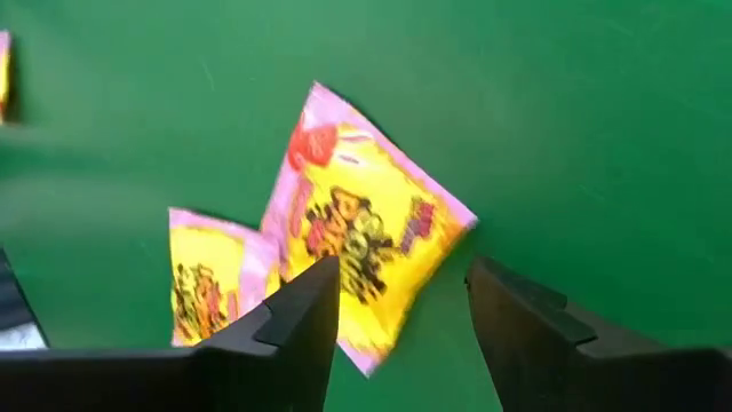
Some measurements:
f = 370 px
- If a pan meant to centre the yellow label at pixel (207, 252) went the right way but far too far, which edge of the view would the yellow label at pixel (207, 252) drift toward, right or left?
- right
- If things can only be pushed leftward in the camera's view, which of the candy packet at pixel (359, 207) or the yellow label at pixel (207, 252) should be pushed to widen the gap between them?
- the yellow label
